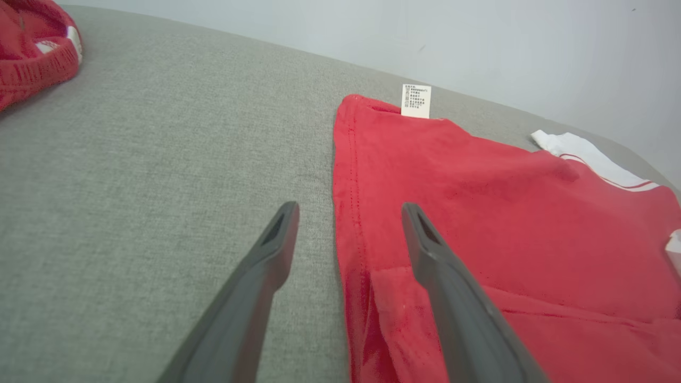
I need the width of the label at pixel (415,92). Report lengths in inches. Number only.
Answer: 1.0
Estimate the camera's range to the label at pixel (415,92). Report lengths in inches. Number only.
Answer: 8.8
